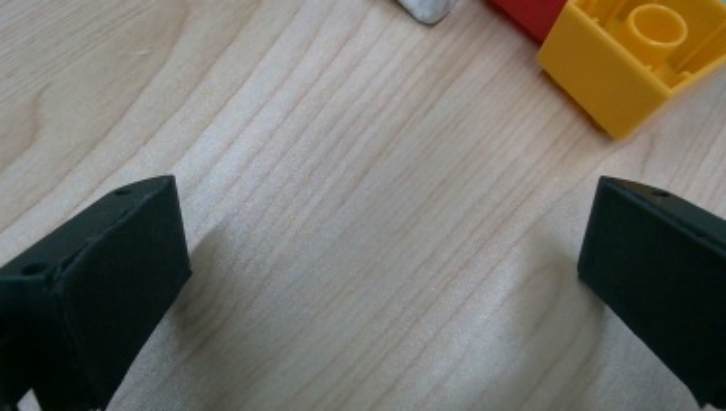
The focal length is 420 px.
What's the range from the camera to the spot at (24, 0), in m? ~0.123m.
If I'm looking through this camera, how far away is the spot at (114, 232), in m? ~0.060m.
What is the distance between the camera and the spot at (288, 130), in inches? ~4.3in.
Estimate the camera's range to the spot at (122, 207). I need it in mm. ~65mm.
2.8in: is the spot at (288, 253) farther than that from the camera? Yes.
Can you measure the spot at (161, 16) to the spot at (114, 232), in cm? ~9.0cm.
